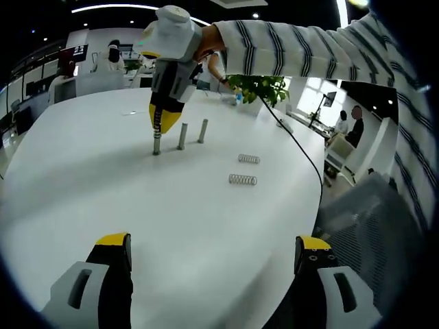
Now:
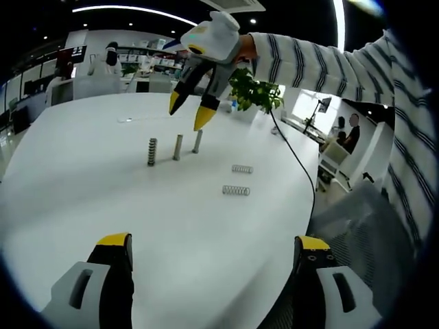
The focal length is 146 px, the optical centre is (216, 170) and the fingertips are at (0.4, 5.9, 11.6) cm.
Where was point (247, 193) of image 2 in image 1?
[254, 182]
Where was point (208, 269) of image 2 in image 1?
[212, 263]
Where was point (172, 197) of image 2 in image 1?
[176, 187]
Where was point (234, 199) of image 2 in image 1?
[240, 188]
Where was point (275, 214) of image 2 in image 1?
[283, 204]
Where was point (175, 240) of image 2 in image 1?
[178, 232]
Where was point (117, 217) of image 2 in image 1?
[119, 209]
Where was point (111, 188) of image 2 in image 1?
[114, 179]
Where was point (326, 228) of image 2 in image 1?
[333, 221]
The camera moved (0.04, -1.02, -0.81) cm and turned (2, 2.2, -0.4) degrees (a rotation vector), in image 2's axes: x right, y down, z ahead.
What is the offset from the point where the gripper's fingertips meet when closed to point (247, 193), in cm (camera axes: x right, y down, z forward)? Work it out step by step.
Match in image 1: (254, 182)
Lens distortion: small
Corrected for the turn = (254, 182) rotated by (-2, -2.2, 0.4) degrees = (248, 187)
Shift in y = 187 - 193 = -6 px, too small to triangulate
Depth ≈ 27.8 cm
Right of the camera ≈ 6.1 cm
Down from the camera ≈ 4.4 cm
From the fingertips = (right, down, depth) - fingertips = (6.1, 4.4, 27.8) - (0.4, 5.9, 11.6) = (5.7, -1.5, 16.2) cm
Would the fingertips close on that exact spot? no
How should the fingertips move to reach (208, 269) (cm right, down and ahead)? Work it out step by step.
Match in image 1: (212, 263)
Lens distortion: too large to triangulate
Depth ≈ 14.3 cm
Right of the camera ≈ -0.9 cm
Down from the camera ≈ 11.7 cm
From the fingertips = (right, down, depth) - fingertips = (-0.9, 11.7, 14.3) - (0.4, 5.9, 11.6) = (-1.3, 5.8, 2.7) cm
Would the fingertips close on that exact spot? no
